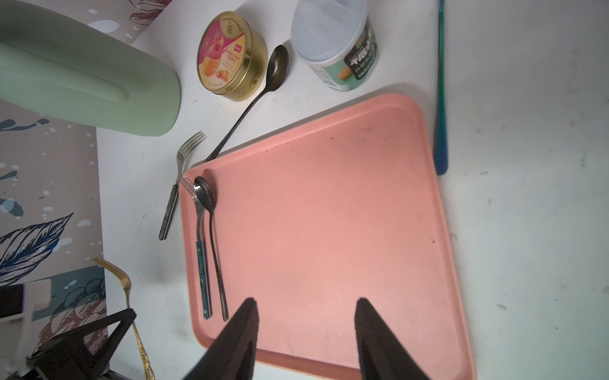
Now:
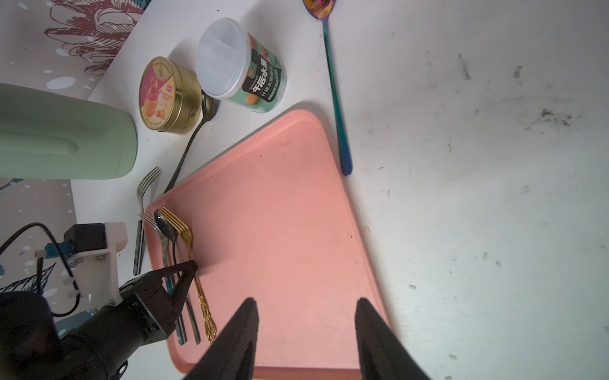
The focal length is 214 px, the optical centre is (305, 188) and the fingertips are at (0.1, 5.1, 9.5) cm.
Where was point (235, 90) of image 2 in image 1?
[338, 58]
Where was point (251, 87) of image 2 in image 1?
[351, 59]
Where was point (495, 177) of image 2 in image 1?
out of view
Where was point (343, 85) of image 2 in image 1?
[450, 75]
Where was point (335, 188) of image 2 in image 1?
[423, 187]
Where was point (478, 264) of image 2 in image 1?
[593, 296]
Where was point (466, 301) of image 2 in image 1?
[568, 334]
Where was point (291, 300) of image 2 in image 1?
[345, 296]
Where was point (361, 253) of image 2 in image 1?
[444, 261]
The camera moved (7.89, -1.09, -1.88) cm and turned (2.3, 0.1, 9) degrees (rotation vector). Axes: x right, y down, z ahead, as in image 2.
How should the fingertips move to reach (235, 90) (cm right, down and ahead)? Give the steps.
Same point in image 1: (338, 58)
Lens distortion: small
Corrected for the turn = (338, 58) rotated by (-2.3, -0.1, -9) degrees = (317, 66)
Disparity in x = 317 − 235 = 82 px
Pixels from centre = 317 − 305 = 12 px
Depth = (focal length × move right − pixels from centre × move ahead) ÷ disparity = (214 × 7.89 − 12 × (-1.88)) ÷ 82 = (1688.46 − (-22.56)) ÷ 82 = 1711.02 ÷ 82 = 20.9 cm
Right of the camera ≈ -6.8 cm
Down from the camera ≈ -9.0 cm
From the fingertips = (right, down, depth) − fingertips = (-6.8, -9.0, 20.9) − (0.1, 5.1, 9.5) = (-6.9, -14.1, 11.4) cm
Would the fingertips close on that exact spot? no
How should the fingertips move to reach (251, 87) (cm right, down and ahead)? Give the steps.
Same point in image 1: (351, 59)
Lens distortion: small
Corrected for the turn = (351, 59) rotated by (-2.3, -0.1, -9) degrees = (330, 65)
Disparity in x = 330 − 251 = 79 px
Pixels from centre = 330 − 305 = 25 px
Depth = (focal length × move right − pixels from centre × move ahead) ÷ disparity = (214 × 7.89 − 25 × (-1.88)) ÷ 79 = (1688.46 − (-47)) ÷ 79 = 1735.46 ÷ 79 = 22.0 cm
Right of the camera ≈ -5.6 cm
Down from the camera ≈ -9.6 cm
From the fingertips = (right, down, depth) − fingertips = (-5.6, -9.6, 22.0) − (0.1, 5.1, 9.5) = (-5.7, -14.7, 12.5) cm
Would the fingertips close on that exact spot? no
